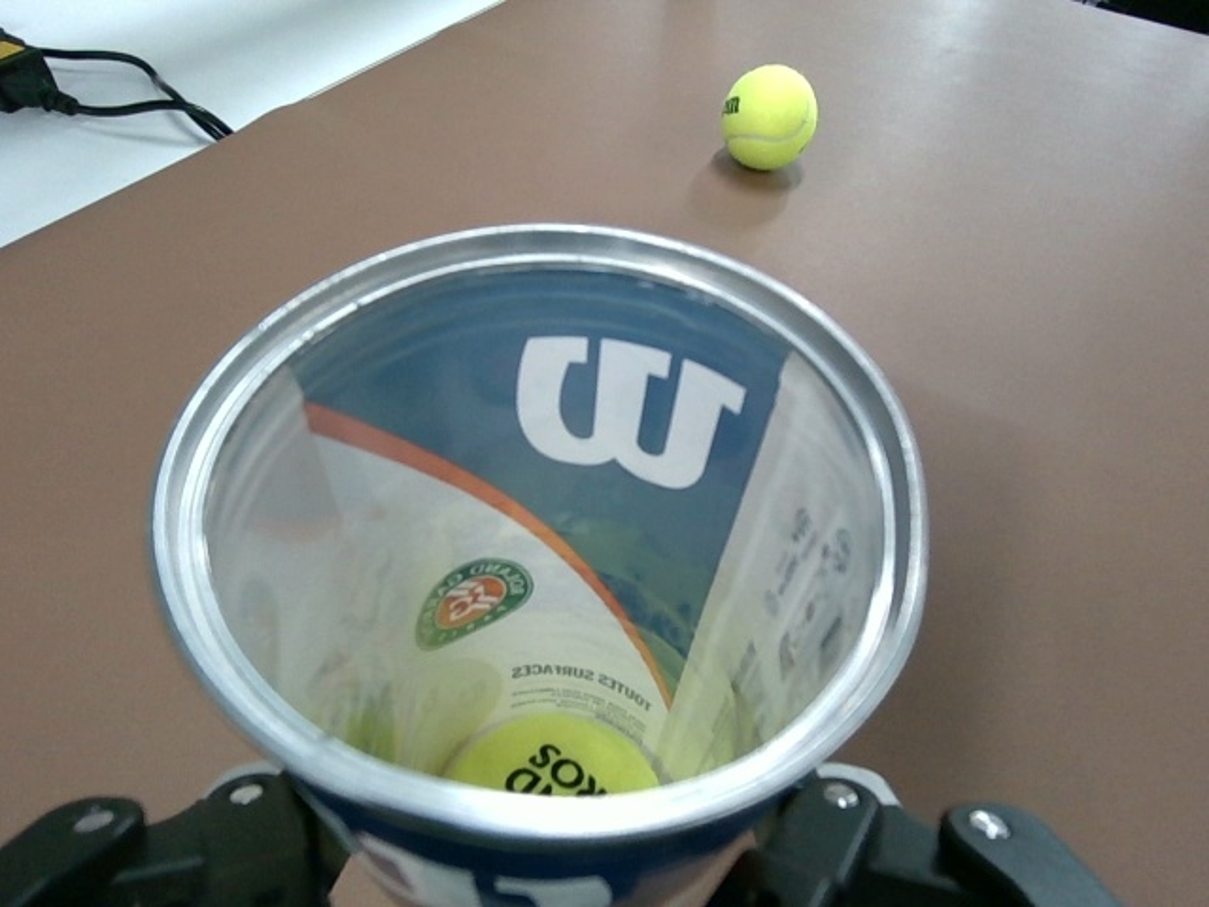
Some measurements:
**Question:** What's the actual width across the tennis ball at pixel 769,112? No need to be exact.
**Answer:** My estimate is 6 cm.

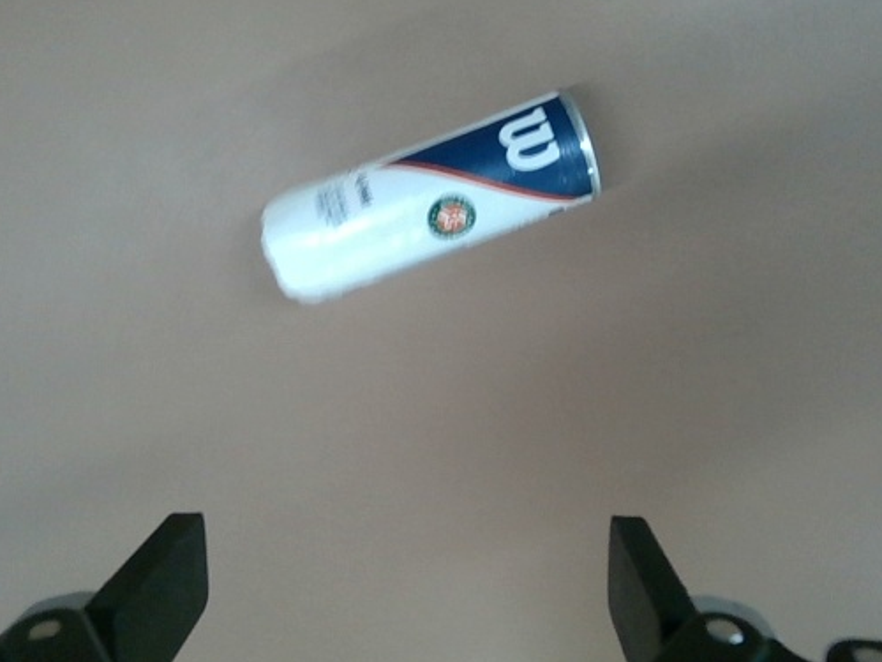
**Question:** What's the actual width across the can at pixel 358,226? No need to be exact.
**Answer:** My estimate is 7 cm.

